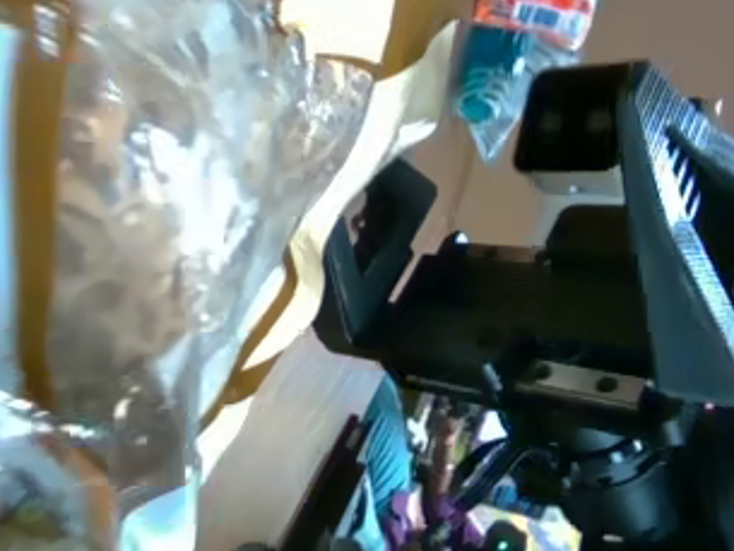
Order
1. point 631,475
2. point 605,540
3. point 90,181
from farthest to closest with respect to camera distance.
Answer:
point 605,540, point 631,475, point 90,181

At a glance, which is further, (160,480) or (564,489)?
(564,489)

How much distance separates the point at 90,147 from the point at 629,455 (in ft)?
0.710

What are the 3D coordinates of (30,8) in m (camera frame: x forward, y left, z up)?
(0.091, 0.040, 0.032)

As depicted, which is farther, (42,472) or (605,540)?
(605,540)

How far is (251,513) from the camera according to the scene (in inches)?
14.85

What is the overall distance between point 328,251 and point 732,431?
15.1cm

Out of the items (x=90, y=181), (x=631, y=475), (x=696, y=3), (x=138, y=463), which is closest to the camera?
(x=90, y=181)

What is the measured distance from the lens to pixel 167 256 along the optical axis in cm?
12.1

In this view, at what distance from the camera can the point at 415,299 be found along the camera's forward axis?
0.866 feet

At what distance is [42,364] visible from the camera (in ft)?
0.351

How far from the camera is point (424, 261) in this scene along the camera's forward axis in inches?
10.92

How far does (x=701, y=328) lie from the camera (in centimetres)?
18.4

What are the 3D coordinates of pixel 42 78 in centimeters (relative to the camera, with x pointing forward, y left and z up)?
(9.4, 4.0, 2.4)

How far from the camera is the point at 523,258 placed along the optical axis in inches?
10.34

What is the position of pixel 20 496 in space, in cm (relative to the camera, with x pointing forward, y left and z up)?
(10.7, 5.0, -3.2)

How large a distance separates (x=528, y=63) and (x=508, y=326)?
359mm

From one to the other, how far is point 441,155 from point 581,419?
363 millimetres

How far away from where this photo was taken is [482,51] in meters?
0.536

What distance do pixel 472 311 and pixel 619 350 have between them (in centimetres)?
4.6

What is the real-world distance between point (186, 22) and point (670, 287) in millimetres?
124

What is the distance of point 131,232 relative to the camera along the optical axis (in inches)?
4.47

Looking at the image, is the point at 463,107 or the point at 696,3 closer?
the point at 463,107
